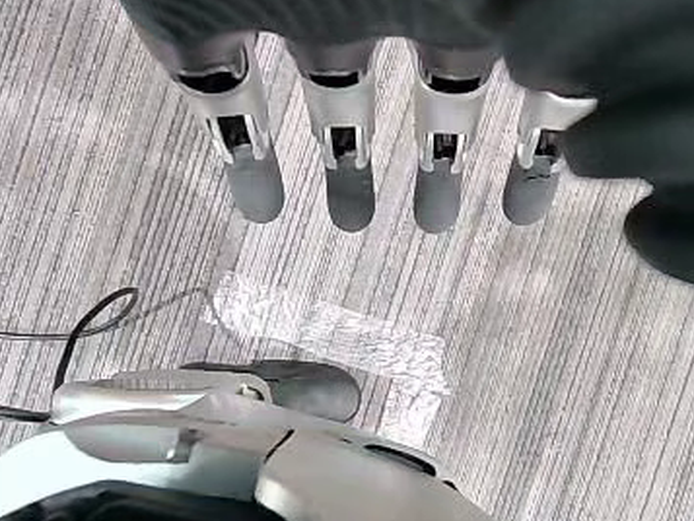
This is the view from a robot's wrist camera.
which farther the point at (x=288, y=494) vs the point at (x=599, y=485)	the point at (x=599, y=485)
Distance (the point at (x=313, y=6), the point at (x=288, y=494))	7.9 cm
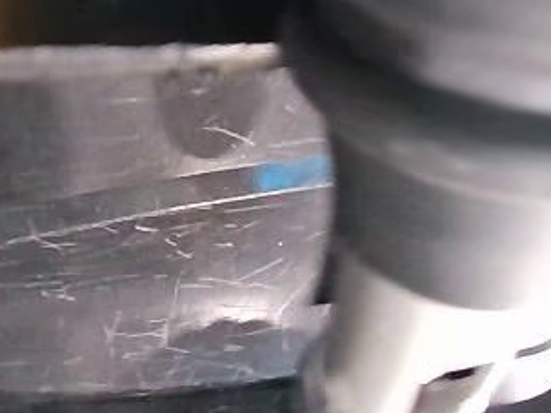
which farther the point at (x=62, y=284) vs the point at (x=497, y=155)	the point at (x=62, y=284)
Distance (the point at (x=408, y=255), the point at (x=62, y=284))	12.1 cm
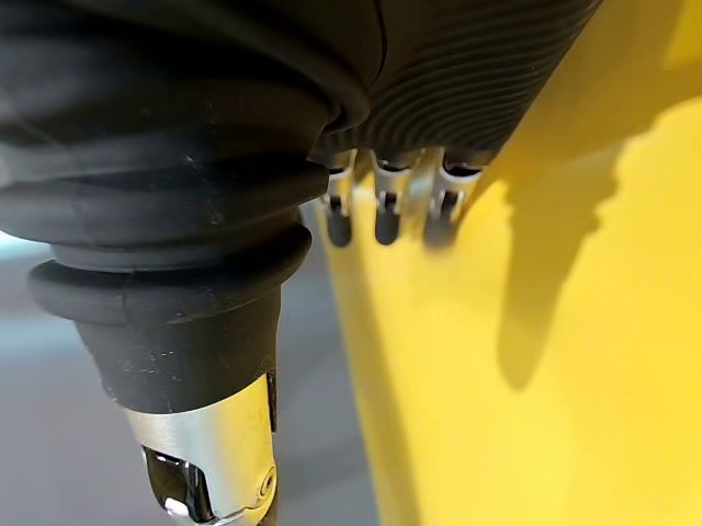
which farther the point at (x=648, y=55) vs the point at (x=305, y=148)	the point at (x=648, y=55)
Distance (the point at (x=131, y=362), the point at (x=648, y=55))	18.4 cm
